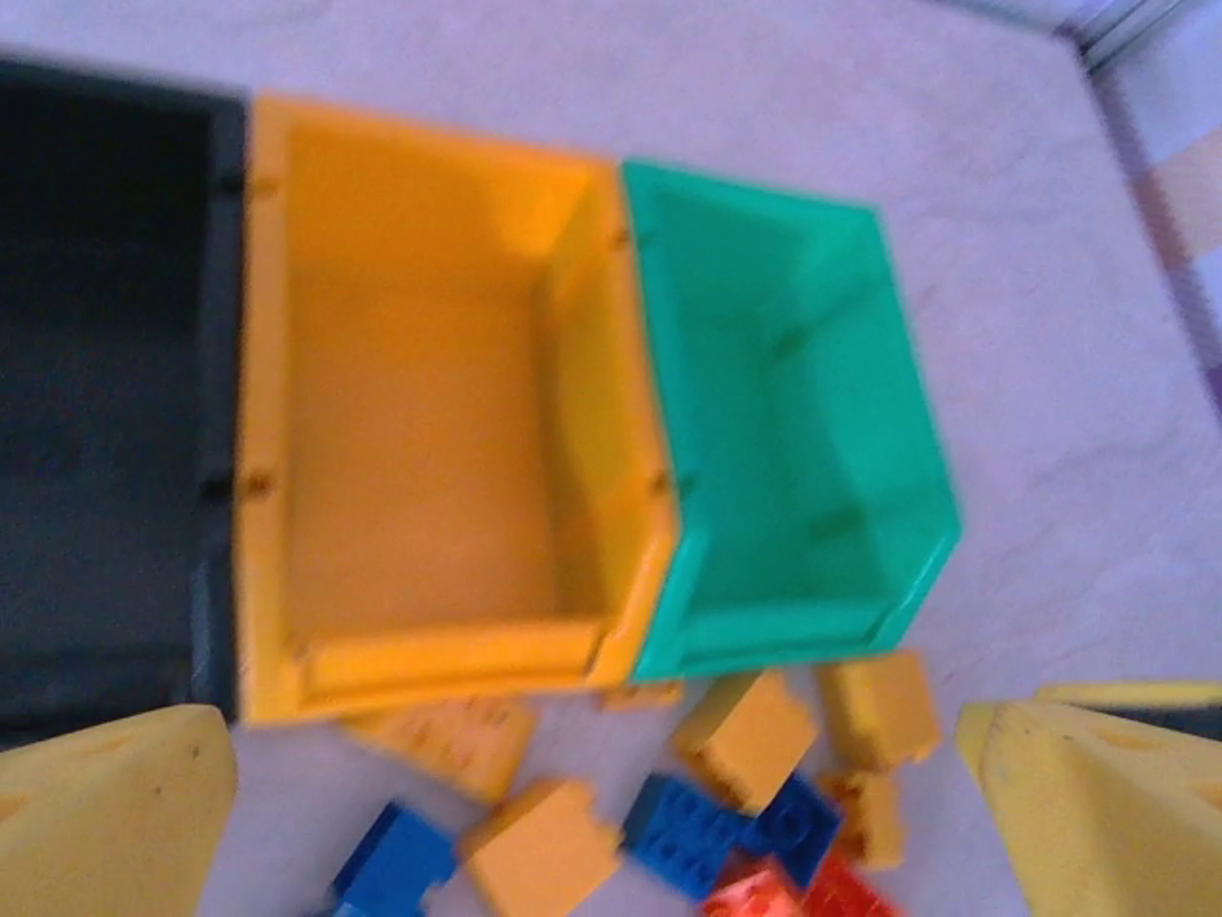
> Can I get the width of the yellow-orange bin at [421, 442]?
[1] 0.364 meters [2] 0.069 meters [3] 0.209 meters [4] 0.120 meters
4
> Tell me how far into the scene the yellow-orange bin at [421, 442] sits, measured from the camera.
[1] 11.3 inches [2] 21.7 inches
1
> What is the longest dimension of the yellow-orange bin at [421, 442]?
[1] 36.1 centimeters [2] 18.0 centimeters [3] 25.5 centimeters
2
